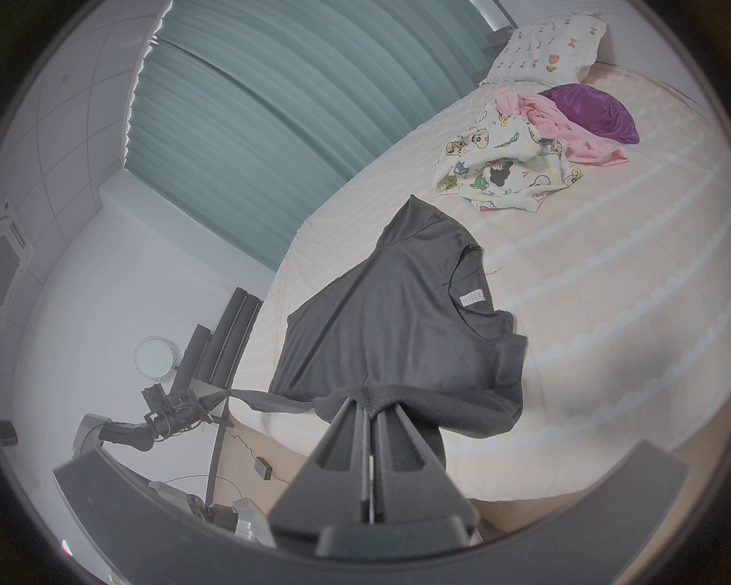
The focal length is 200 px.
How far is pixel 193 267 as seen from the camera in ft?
6.19

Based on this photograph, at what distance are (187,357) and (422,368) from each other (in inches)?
93.85

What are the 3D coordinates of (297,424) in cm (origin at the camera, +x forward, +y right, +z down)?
(36.1, -14.4, 28.1)

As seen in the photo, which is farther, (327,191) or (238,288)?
(238,288)

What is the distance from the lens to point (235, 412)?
647 mm

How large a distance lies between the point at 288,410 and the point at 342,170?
1720mm

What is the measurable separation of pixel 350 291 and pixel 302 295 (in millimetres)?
303

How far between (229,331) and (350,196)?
2000 mm

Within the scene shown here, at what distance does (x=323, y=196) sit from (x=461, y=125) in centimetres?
143.7

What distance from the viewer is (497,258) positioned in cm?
25.2

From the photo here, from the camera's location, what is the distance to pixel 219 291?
210.5cm

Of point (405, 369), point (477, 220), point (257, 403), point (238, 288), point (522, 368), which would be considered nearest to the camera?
point (522, 368)

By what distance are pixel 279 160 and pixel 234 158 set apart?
1.550 feet

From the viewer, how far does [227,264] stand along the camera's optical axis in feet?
7.19

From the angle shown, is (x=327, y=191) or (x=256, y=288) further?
(x=256, y=288)

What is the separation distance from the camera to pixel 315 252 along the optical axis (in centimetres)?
87.5

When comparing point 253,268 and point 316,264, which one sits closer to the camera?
point 316,264

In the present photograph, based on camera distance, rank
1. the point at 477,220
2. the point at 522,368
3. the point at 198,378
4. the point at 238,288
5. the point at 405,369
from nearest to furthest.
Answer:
the point at 522,368
the point at 405,369
the point at 477,220
the point at 198,378
the point at 238,288

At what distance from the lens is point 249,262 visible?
7.981 feet

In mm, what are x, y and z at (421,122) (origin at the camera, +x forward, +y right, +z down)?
(1141, 412, -1247)

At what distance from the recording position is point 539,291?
190 millimetres

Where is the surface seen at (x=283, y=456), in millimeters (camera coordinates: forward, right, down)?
(932, -496, 995)

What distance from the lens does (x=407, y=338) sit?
0.949 ft
